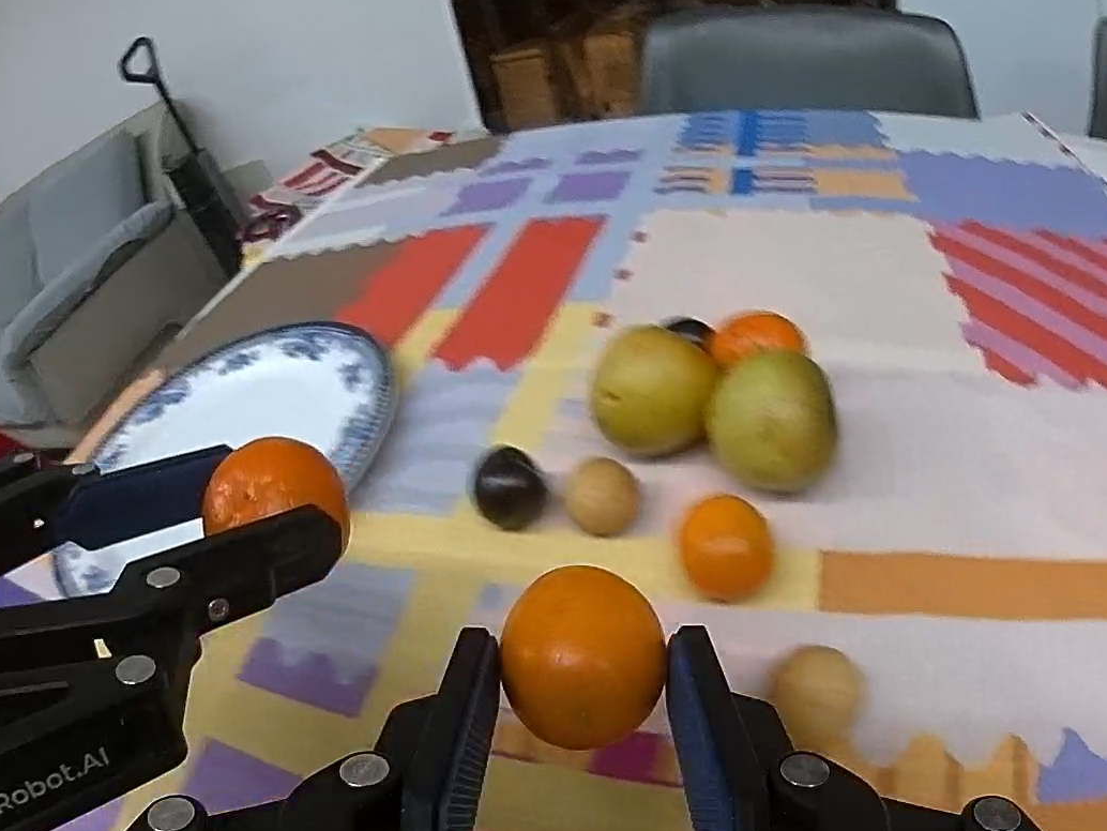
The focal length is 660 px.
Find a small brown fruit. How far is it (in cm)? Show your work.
Location: (599, 492)
Endpoints: (574, 469), (629, 524)
Span in pixels = sqrt((629 - 574)^2 + (524 - 469)^2) = 78 px
Actual span ≈ 2.7 cm
Depth = focal length * actual span / span in pixels = 660 * 2.7 / 78 = 22.8 cm
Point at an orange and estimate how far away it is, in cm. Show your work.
Location: (580, 637)
Endpoints: (582, 565), (582, 749)
Span in pixels = 749 - 565 = 184 px
Actual span ≈ 3.4 cm
Depth = focal length * actual span / span in pixels = 660 * 3.4 / 184 = 12.2 cm
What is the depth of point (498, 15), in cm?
114.5
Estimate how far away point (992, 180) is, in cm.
40.9
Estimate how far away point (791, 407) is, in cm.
20.5
